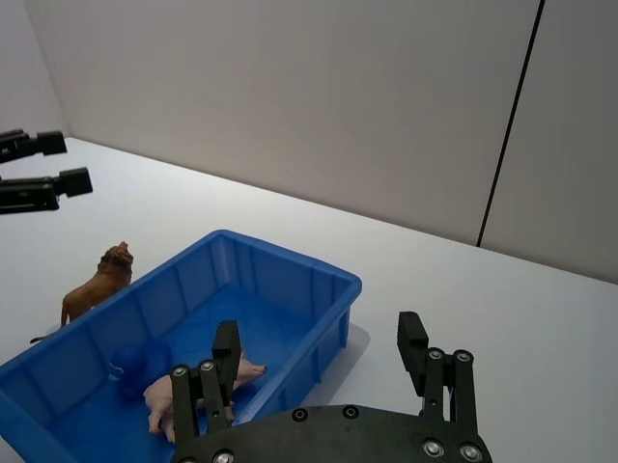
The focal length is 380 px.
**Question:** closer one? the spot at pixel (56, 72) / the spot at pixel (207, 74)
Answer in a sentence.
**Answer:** Of the spot at pixel (56, 72) and the spot at pixel (207, 74), the camera is closer to the spot at pixel (207, 74).

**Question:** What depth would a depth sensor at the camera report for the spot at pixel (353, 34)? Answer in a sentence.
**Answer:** The camera sees the spot at pixel (353, 34) at a depth of 18.8 inches.

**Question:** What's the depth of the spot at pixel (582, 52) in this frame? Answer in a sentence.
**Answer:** The camera is separated from the spot at pixel (582, 52) by 14.5 inches.

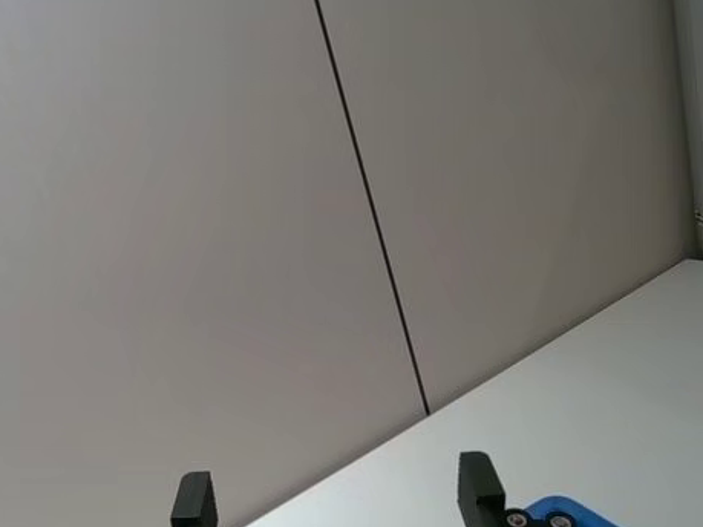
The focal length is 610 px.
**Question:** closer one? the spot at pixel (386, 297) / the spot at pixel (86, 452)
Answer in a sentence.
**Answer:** Of the spot at pixel (386, 297) and the spot at pixel (86, 452), the camera is closer to the spot at pixel (86, 452).

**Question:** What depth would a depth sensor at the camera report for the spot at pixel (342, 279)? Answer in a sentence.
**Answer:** The camera sees the spot at pixel (342, 279) at a depth of 21.4 inches.

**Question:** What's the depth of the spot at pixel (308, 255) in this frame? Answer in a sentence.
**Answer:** The camera is separated from the spot at pixel (308, 255) by 20.6 inches.

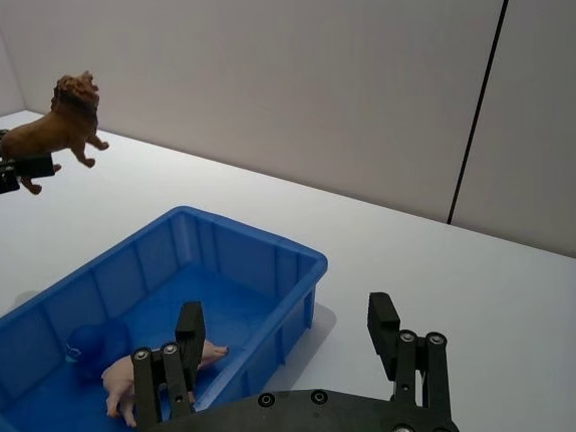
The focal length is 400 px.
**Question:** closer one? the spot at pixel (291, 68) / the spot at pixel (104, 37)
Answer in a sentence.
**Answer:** Of the spot at pixel (291, 68) and the spot at pixel (104, 37), the camera is closer to the spot at pixel (291, 68).

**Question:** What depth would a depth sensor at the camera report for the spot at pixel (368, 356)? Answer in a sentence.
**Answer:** The camera sees the spot at pixel (368, 356) at a depth of 13.6 inches.

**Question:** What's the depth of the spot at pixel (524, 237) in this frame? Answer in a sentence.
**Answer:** The camera is separated from the spot at pixel (524, 237) by 19.1 inches.

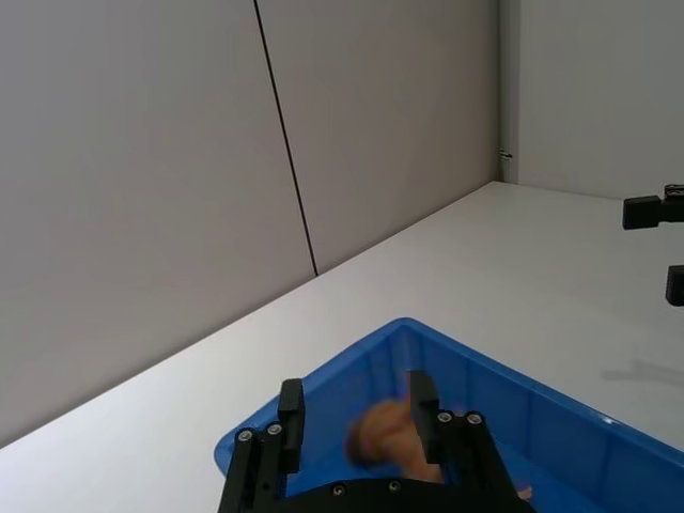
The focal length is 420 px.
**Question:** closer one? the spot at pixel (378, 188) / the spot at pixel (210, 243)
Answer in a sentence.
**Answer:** Of the spot at pixel (378, 188) and the spot at pixel (210, 243), the camera is closer to the spot at pixel (210, 243).

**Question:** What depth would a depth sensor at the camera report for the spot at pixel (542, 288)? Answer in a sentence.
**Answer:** The camera sees the spot at pixel (542, 288) at a depth of 18.6 inches.

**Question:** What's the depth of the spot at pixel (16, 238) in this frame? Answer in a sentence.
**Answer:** The camera is separated from the spot at pixel (16, 238) by 14.0 inches.

